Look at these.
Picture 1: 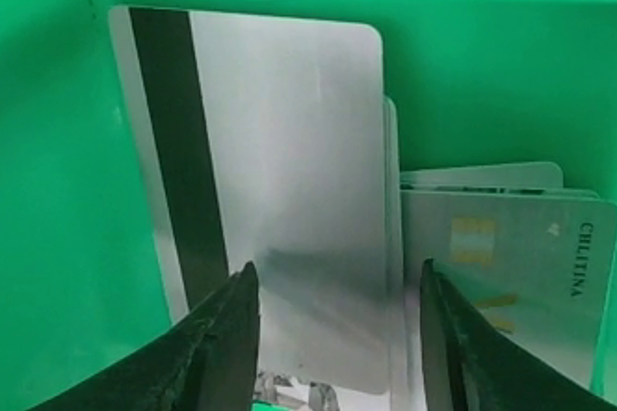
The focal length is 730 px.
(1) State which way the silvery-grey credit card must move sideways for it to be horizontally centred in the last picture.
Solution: Left.
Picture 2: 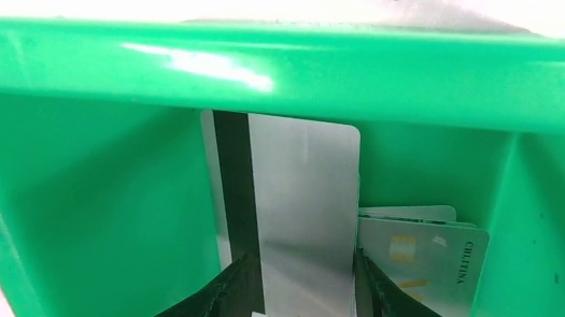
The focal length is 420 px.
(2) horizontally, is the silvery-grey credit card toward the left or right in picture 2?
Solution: Right.
